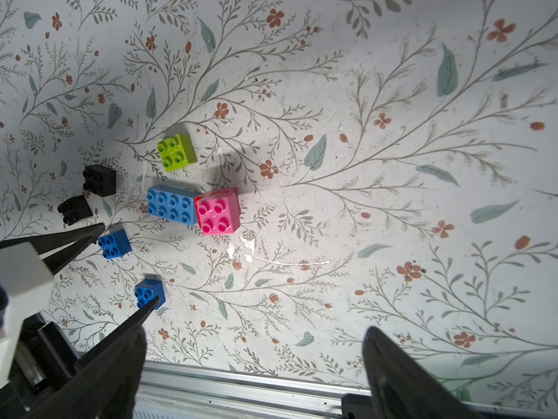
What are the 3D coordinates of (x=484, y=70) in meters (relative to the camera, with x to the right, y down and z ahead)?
(0.152, -0.097, 0.188)

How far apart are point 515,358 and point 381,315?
0.111 meters

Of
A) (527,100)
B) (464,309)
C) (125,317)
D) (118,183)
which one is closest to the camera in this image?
(527,100)

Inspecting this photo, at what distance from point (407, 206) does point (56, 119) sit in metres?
0.446

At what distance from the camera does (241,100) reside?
0.233 meters

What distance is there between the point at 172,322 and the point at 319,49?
37.0 cm

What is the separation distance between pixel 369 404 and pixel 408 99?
0.992 feet

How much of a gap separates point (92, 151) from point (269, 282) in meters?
0.286

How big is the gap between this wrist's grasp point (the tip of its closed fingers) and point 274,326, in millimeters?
216

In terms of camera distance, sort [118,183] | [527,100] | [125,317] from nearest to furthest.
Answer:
[527,100] → [118,183] → [125,317]

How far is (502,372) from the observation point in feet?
0.794

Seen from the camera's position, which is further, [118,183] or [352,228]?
[118,183]

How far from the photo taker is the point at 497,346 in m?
0.237

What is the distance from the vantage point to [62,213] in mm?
308

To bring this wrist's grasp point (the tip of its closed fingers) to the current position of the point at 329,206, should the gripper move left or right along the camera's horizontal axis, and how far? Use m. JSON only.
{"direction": "right", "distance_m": 0.058}

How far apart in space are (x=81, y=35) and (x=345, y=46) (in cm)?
30.4

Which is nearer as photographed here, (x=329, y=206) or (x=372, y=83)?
(x=372, y=83)

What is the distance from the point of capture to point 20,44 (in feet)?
0.916

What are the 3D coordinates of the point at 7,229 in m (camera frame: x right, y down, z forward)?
(-0.501, 0.036, 0.386)

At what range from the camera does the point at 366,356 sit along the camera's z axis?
99 mm

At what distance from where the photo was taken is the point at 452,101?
19.7 cm

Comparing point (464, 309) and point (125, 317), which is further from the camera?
point (125, 317)

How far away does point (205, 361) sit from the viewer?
340 millimetres

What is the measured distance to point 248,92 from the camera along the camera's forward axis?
0.229 m

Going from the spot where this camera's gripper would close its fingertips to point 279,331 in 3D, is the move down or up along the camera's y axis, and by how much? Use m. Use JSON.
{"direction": "down", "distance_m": 0.092}

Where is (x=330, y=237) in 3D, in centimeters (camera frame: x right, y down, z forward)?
(5.1, 2.6, 24.8)

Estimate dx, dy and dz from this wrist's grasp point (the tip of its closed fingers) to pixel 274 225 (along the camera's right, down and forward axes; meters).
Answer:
(0.002, -0.033, 0.164)
